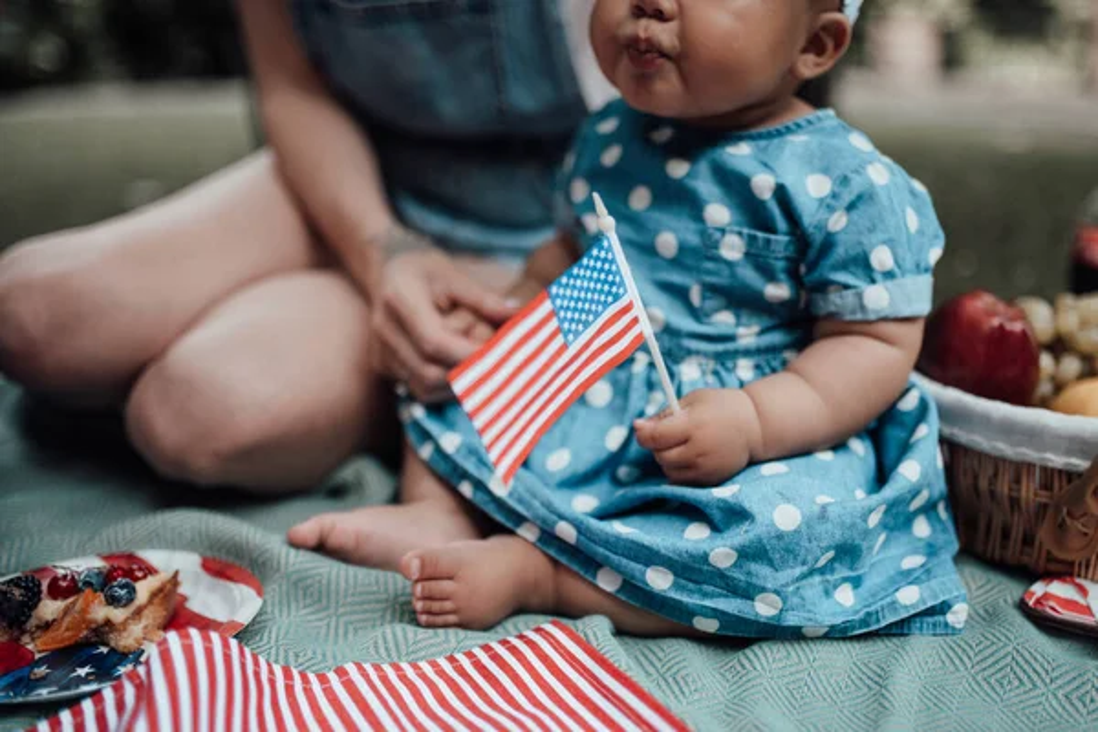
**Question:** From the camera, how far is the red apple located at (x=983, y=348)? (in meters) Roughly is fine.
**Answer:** About 1.00 meters

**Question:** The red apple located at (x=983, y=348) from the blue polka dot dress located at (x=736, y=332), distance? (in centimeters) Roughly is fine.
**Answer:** About 17 centimeters

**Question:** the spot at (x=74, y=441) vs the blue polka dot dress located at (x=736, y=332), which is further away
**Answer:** The spot at (x=74, y=441)

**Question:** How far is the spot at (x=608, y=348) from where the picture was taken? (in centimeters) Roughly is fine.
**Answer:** About 85 centimeters

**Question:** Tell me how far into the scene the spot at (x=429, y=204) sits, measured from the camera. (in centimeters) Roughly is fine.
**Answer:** About 120 centimeters

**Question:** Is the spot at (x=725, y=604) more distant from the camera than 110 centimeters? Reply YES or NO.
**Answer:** NO

